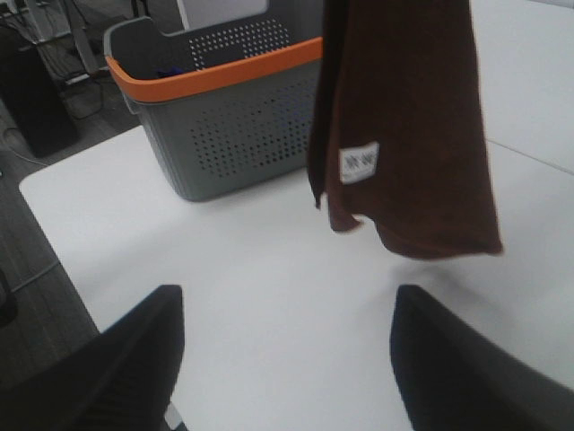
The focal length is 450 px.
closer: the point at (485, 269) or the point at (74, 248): the point at (485, 269)
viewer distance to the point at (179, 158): 20 in
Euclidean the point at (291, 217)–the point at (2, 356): 46 in
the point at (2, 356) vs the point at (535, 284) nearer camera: the point at (535, 284)
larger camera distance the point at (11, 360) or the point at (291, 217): the point at (11, 360)
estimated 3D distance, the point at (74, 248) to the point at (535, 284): 20 in
